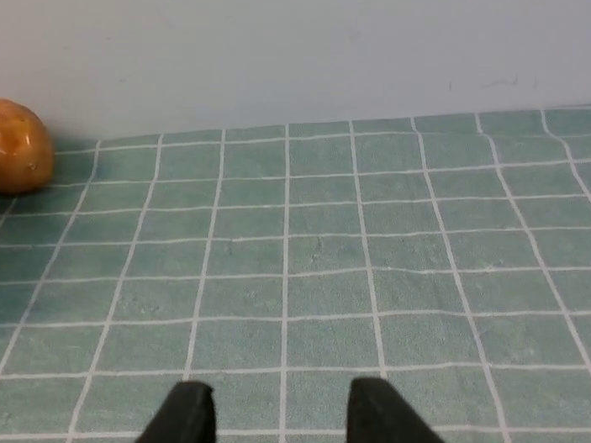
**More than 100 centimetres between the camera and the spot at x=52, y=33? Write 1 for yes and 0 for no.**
0

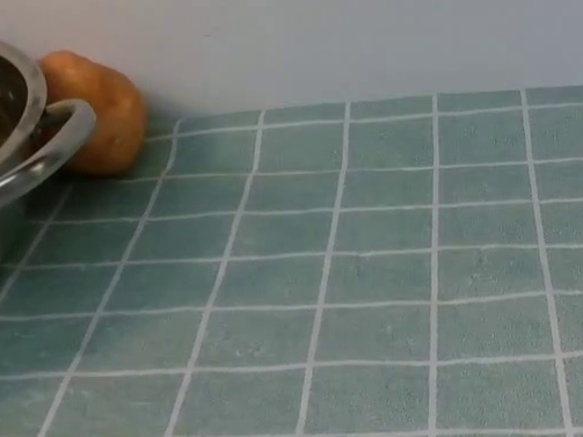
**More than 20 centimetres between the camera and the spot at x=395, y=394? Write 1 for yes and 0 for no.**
1

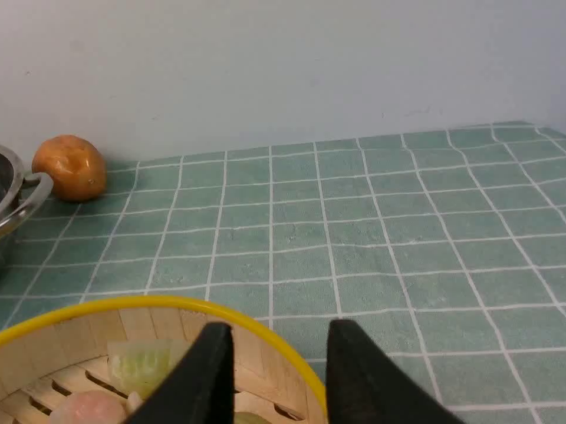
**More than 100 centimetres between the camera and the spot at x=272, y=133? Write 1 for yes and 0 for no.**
0

